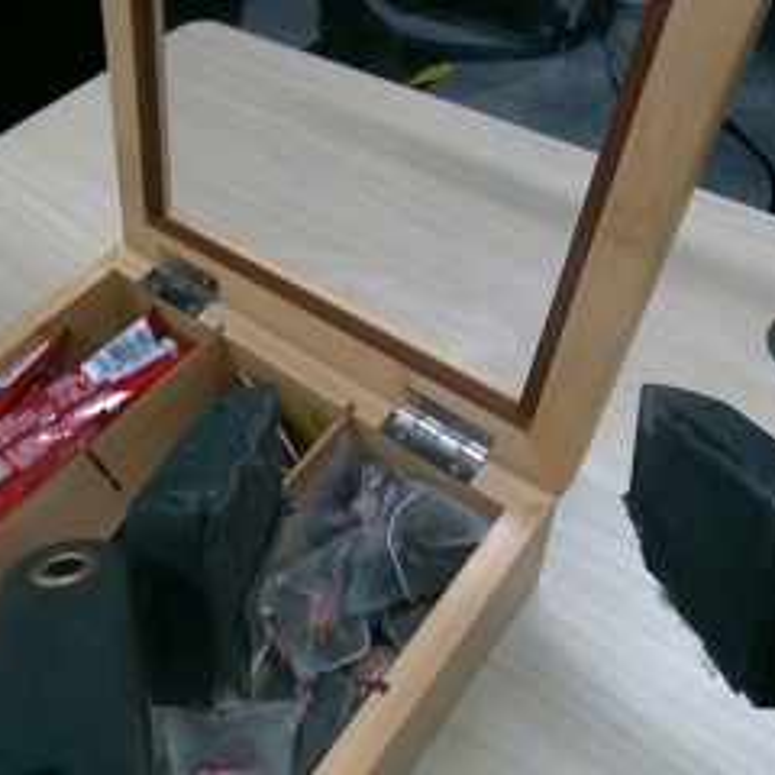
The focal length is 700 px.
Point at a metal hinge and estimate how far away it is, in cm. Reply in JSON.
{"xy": [424, 427], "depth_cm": 25.1}
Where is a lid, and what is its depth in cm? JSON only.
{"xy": [405, 188], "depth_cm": 23.1}
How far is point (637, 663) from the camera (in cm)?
26.8
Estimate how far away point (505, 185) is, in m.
0.213
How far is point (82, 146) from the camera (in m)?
0.501
